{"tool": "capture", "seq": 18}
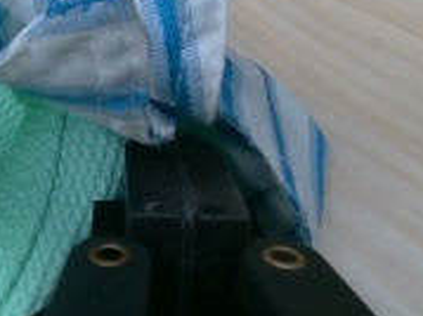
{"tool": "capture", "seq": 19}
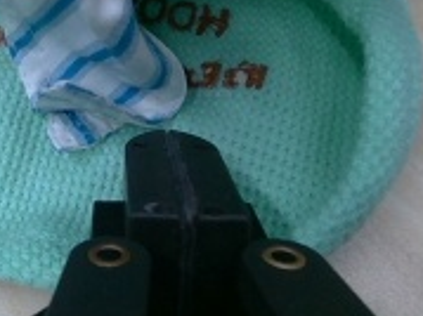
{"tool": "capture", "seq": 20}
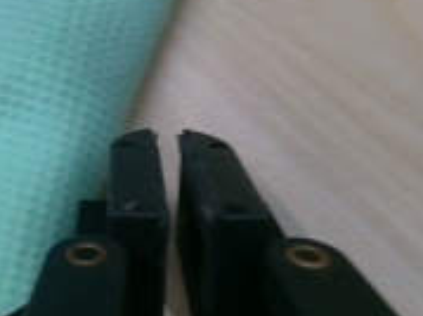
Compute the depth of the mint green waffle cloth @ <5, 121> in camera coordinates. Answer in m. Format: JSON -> {"value_m": 0.088}
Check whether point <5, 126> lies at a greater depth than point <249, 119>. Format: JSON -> {"value": false}
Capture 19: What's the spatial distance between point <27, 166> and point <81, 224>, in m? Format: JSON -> {"value_m": 0.023}
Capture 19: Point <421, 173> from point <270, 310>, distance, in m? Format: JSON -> {"value_m": 0.081}
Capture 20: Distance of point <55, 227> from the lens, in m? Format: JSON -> {"value_m": 0.085}
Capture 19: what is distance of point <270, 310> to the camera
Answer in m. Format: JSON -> {"value_m": 0.057}
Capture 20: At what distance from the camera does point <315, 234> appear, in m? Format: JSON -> {"value_m": 0.120}
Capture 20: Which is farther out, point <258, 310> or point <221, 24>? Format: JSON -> {"value": "point <221, 24>"}
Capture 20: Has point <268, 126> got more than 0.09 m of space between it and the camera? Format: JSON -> {"value": true}
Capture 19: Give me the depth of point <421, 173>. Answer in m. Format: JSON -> {"value_m": 0.127}
